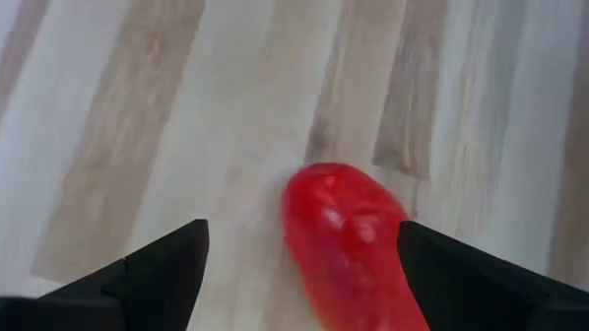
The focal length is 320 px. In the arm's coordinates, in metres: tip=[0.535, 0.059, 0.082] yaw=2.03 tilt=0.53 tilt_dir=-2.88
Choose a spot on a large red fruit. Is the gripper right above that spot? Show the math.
Large red fruit: at (345, 215)
Going straight down, the gripper lands at: (282, 232)
Error right in the picture ~ 0.025 m
Error up in the picture ~ 0.009 m
Picture right, in the arm's axes = (cos(yaw), sin(yaw)) = (cos(2.03), sin(2.03)) = (-0.443, 0.896)
Picture up, in the arm's axes = (-sin(yaw), cos(yaw)) = (-0.896, -0.443)
Move = error right * picture right + error up * picture up = 0.025 * (-0.443, 0.896) + 0.009 * (-0.896, -0.443) = (-0.019, 0.018) m
Target = tip + move = (0.535, 0.059) + (-0.019, 0.018) = (0.516, 0.077) m
Length of the move = sqrt((-0.019)**2 + 0.018**2) = 0.026 m
Lined up (within 0.02 m)? 0.026 >= 0.02, so no
